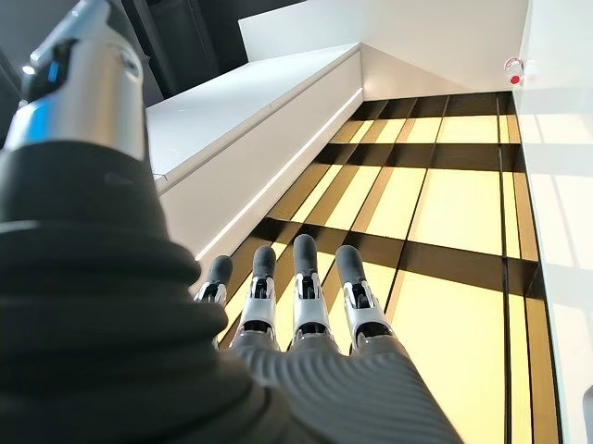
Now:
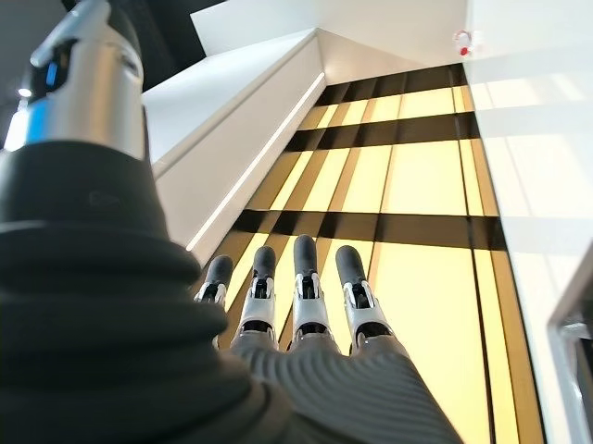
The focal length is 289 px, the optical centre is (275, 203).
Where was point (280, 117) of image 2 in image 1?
[312, 129]
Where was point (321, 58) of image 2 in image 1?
[362, 73]
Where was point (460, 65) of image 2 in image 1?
[510, 93]
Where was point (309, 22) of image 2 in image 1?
[355, 36]
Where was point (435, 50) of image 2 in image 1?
[484, 75]
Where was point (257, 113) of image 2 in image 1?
[289, 122]
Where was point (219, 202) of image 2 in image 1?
[240, 207]
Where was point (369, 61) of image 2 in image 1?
[411, 80]
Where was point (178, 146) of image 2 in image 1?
[208, 148]
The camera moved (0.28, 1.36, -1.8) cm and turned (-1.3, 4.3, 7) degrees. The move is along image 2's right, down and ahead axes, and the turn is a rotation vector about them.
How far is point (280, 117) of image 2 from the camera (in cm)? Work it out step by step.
Match in image 1: (312, 129)
Lens distortion: small
With the camera's turn undone = (312, 129) rotated by (1.3, -4.3, -7) degrees = (281, 120)
Disparity in y = 120 − 117 = 3 px, too small to triangulate
Estimated depth ≈ 132.1 cm
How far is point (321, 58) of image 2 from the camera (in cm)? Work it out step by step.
Match in image 1: (362, 73)
Lens distortion: small
With the camera's turn undone = (362, 73) rotated by (1.3, -4.3, -7) degrees = (323, 59)
Disparity in x = 323 − 321 = 2 px, too small to triangulate
Estimated depth ≈ 176.3 cm
